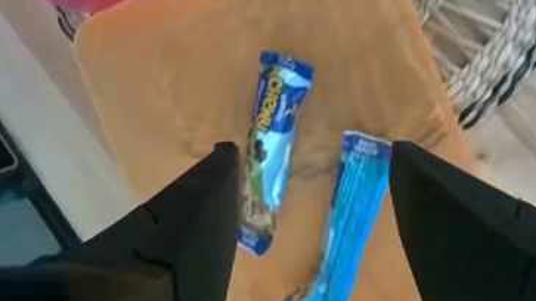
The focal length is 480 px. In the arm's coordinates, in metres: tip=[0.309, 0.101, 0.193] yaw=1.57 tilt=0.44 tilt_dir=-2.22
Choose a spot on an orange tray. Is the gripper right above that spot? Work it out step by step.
Orange tray: pixel (179, 89)
Where the gripper would land: (410, 86)
Offset right in the image ≈ -0.156 m
Offset up in the image ≈ -0.008 m
Image right, in the arm's axes = (cos(yaw), sin(yaw)) = (cos(1.57), sin(1.57)) = (0.001, 1.000)
Image up, in the arm's axes = (-sin(yaw), cos(yaw)) = (-1.000, 0.001)
Move = offset right × image right + offset up × image up = -0.156 × (0.001, 1.000) + (-0.008) × (-1.000, 0.001) = (0.008, -0.156) m
New position = tip + move = (0.309, 0.101) + (0.008, -0.156) = (0.317, -0.055) m
Distance to move = √(0.008² + (-0.156)²) = 0.156 m
Lined up (within 0.02 m)? 0.156 ≥ 0.02, so no
